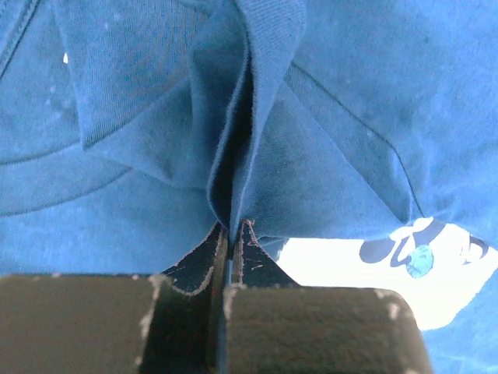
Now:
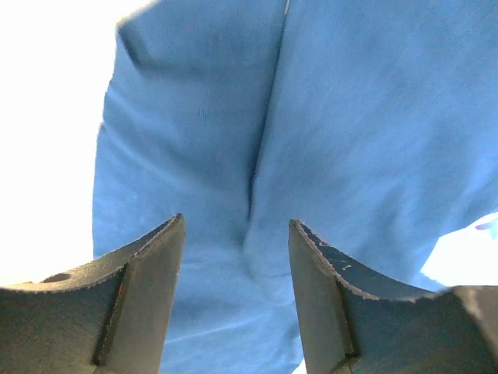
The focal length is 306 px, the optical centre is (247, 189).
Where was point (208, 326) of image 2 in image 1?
out of view
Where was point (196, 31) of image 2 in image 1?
out of view
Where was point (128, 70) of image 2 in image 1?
out of view
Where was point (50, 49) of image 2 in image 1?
out of view
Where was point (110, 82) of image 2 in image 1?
out of view
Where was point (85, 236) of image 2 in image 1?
out of view
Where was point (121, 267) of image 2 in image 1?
on the gripper
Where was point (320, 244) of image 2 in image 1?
on the gripper
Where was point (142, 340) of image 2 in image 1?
on the gripper
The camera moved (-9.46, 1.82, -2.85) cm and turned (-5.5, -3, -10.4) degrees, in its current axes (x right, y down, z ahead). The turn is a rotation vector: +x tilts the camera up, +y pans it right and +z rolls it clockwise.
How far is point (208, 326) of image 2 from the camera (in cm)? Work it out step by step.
Match in image 1: out of view, so can't triangulate
Depth: about 24.6 cm
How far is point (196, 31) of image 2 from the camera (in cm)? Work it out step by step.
Match in image 1: out of view, so can't triangulate
Depth: about 14.1 cm
